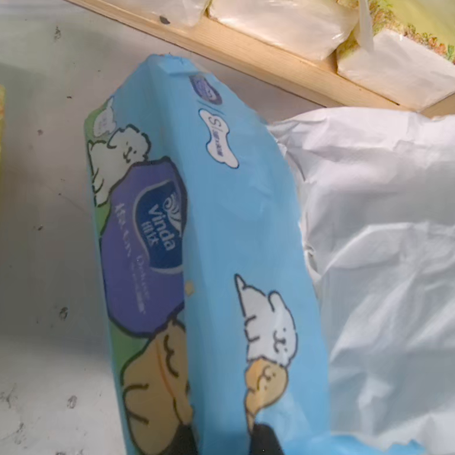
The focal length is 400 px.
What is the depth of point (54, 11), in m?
0.211
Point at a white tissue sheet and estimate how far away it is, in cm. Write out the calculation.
Location: (435, 202)
Endpoints: (415, 114), (441, 453)
Span in pixels = sqrt((441 - 415)**2 + (453 - 114)**2) = 340 px
True span ~ 11.0 cm
Depth = focal length * true span / span in pixels = 400 * 11.0 / 340 = 12.9 cm
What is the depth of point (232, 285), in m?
0.098
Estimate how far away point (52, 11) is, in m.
0.210
